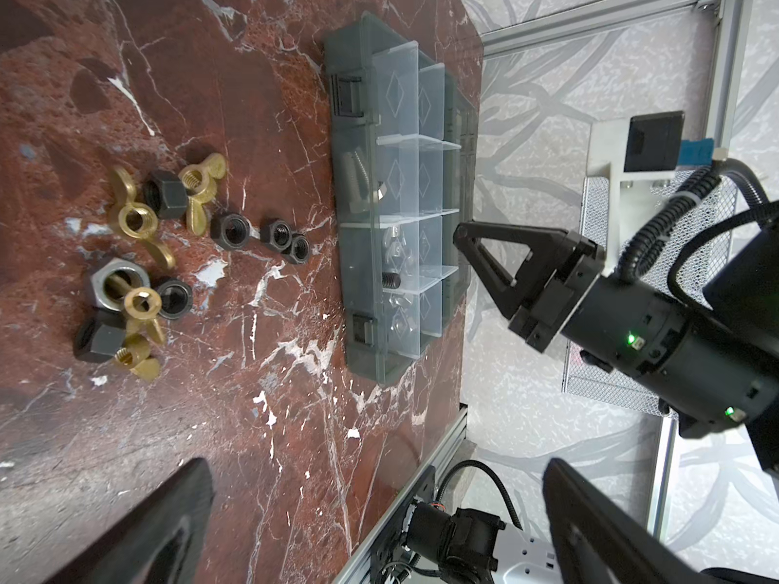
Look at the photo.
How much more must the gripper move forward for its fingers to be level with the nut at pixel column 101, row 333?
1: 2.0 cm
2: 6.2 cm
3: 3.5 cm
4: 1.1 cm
2

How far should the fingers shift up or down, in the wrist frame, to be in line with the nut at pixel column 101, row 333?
Up 0.5 cm.

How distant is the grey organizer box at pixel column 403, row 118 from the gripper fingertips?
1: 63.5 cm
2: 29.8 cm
2

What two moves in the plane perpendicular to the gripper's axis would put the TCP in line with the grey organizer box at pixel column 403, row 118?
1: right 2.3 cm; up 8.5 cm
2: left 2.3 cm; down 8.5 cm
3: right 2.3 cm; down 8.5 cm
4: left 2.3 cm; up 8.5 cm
1

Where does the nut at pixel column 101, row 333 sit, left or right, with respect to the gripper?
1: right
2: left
2

